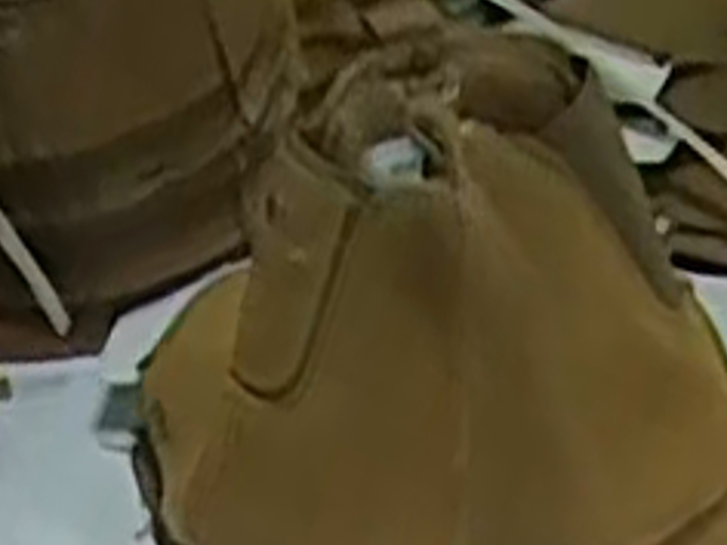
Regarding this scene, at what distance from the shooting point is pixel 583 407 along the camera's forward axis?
0.531 m

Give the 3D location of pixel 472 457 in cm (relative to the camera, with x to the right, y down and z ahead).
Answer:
(3.0, 5.0, 52.4)

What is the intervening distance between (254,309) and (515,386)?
7.5cm

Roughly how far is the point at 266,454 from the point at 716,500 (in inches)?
5.44

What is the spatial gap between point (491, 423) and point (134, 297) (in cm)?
21.6

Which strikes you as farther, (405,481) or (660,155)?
(660,155)

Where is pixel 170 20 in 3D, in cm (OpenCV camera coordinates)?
(-6.6, -8.7, 65.6)

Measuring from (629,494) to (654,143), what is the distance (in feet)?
0.788

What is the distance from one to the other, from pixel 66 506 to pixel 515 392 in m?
0.195

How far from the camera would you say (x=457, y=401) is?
51.7cm

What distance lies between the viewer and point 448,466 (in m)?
0.524

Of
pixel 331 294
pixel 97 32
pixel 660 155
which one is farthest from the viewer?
pixel 660 155

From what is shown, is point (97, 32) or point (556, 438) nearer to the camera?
point (556, 438)

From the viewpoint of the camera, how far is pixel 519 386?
1.707ft

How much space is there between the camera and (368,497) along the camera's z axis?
1.726 feet

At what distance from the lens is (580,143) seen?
526 mm

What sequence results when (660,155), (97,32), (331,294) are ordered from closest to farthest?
1. (331,294)
2. (97,32)
3. (660,155)

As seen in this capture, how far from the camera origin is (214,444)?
0.541 meters

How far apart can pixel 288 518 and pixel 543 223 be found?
10.9cm

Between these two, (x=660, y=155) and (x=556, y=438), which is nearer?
(x=556, y=438)

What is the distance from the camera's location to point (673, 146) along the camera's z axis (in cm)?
74.2

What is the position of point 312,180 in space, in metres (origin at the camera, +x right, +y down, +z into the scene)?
(-0.014, -0.024, 0.507)

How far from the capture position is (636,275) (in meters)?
0.530
